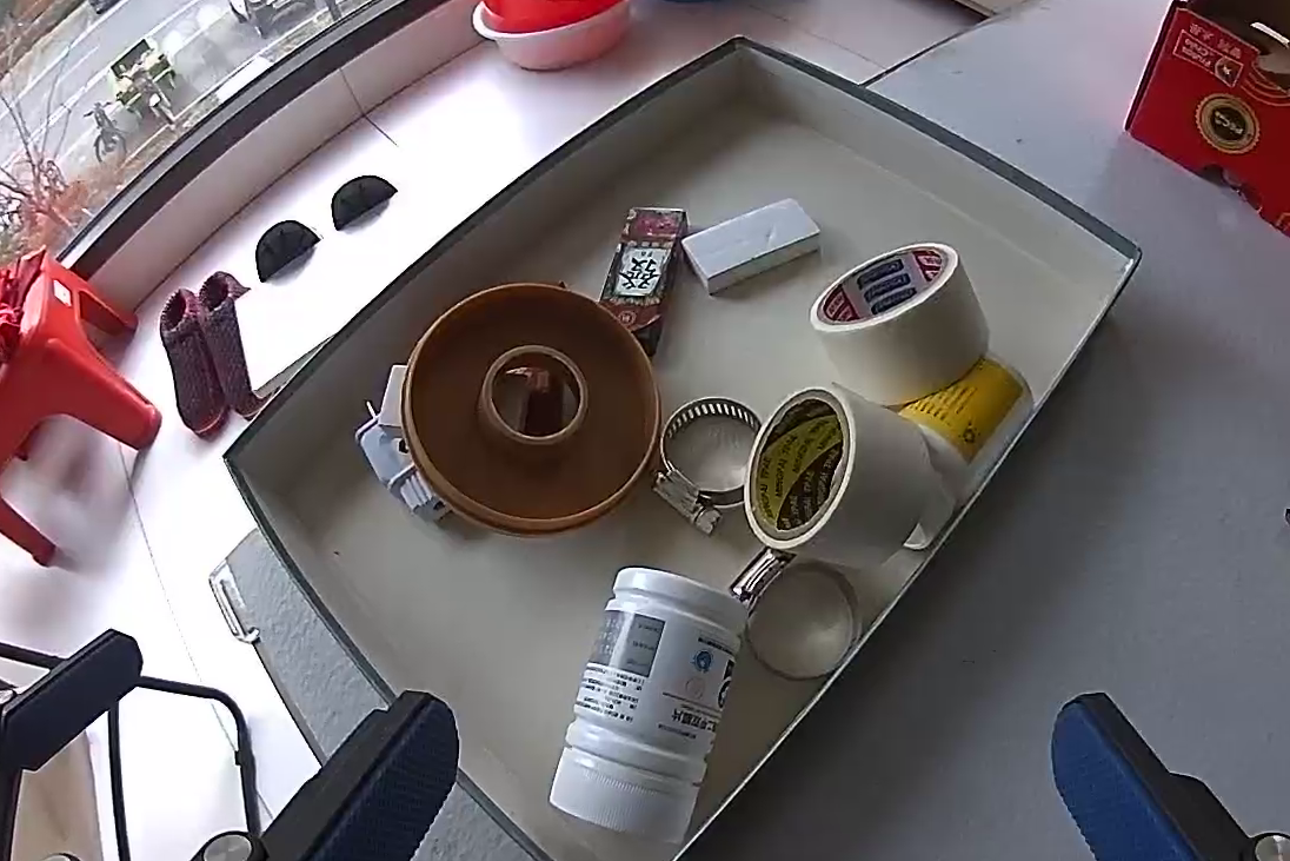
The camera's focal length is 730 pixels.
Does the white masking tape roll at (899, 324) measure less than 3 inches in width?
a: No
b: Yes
b
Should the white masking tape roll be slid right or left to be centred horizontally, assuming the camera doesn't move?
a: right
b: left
b
